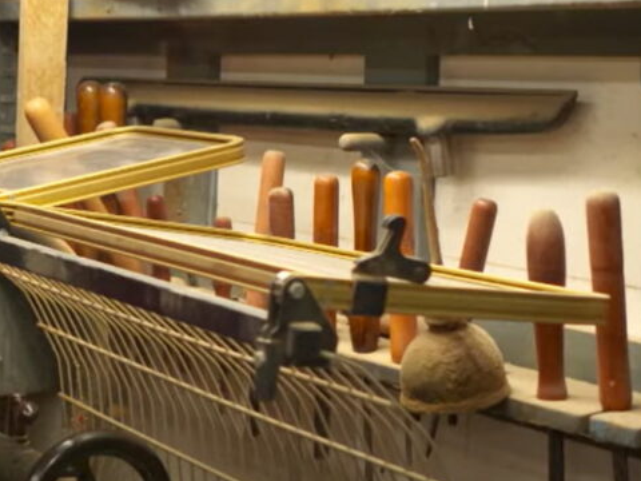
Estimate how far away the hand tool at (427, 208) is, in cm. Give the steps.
Edge pixels: (418, 137), (439, 264)
True size across the line of sight ≈ 19.0 cm
Size in the image = √((439 − 418)² + (264 − 137)²) = 129 px
Focal length ≈ 1420 px
Distance = focal length × true size / size in the image = 1420 × 19.0 / 129 = 209.1 cm
